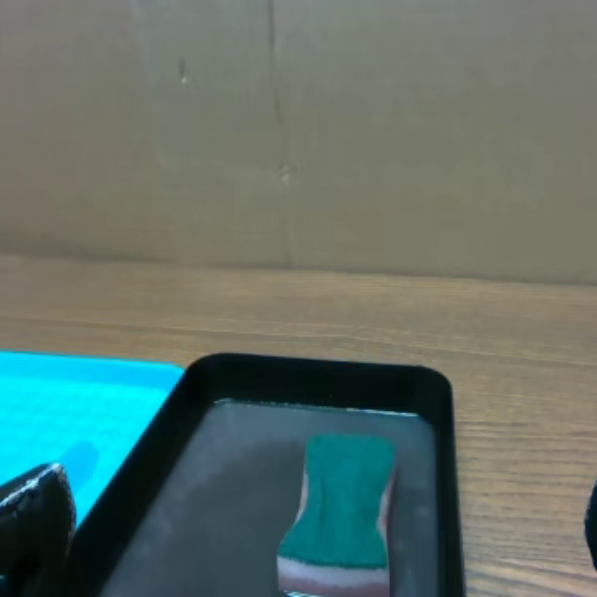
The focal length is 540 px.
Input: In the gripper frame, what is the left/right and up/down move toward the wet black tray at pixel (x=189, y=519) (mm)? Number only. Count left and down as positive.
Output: [81, 176]
